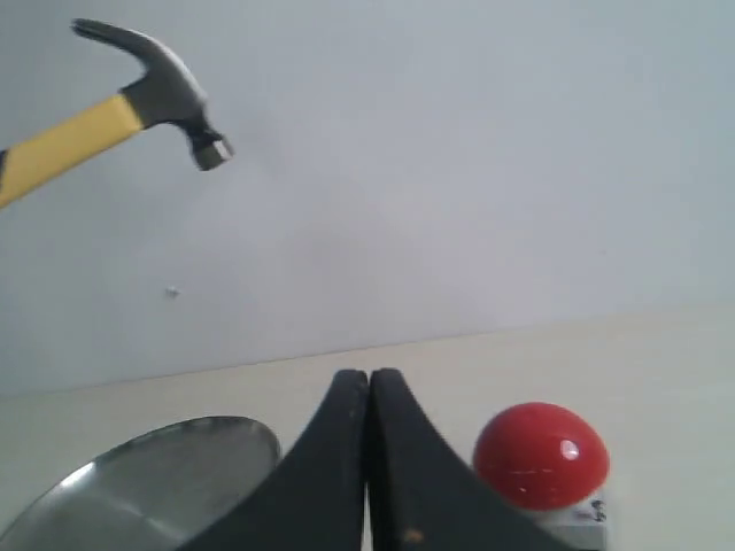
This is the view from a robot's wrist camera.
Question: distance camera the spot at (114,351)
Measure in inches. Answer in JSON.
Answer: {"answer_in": 29.0}

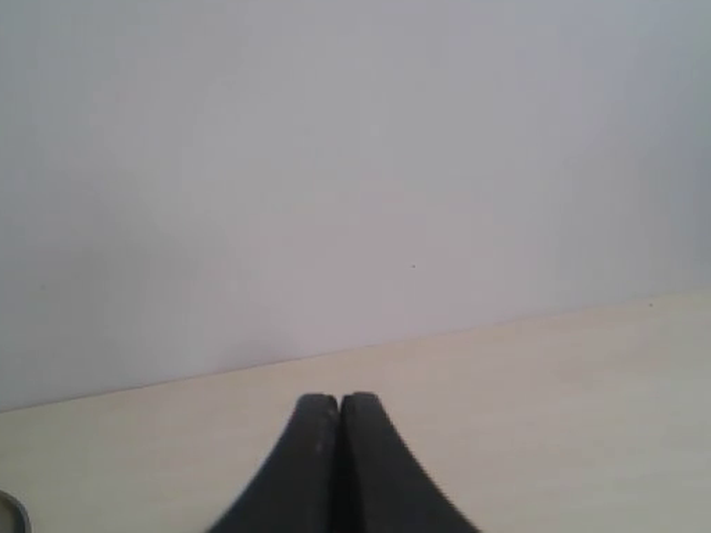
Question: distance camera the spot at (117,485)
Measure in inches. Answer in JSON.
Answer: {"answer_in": 20.6}

